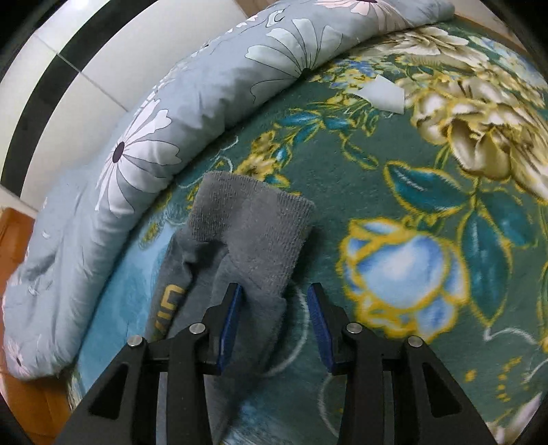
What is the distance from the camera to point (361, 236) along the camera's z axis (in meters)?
0.120

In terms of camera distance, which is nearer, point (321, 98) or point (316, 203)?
point (316, 203)

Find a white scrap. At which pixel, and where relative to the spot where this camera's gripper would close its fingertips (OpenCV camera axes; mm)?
(384,92), offset (102, -169, 13)

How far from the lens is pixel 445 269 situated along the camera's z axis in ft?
0.287

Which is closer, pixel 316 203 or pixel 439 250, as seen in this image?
pixel 439 250

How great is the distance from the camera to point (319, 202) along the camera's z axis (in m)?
0.142

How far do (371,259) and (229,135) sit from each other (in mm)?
208

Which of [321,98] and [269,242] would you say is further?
[321,98]

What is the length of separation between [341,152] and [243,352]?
0.157 metres

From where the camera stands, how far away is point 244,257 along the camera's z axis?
0.129 metres

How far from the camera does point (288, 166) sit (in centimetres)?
16.7

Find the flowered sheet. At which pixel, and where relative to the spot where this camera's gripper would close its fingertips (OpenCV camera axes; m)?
(411,205), offset (0.085, -0.055, -0.020)

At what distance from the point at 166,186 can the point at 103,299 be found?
244 millimetres

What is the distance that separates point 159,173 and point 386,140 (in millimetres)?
237

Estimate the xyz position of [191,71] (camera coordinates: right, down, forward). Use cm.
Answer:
(-12.2, -24.5, 22.4)

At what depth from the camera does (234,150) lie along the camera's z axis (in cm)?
21.2

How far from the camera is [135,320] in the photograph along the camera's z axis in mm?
201

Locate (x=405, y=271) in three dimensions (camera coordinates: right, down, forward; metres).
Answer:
(0.074, 0.020, 0.100)

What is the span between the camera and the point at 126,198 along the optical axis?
0.215 m
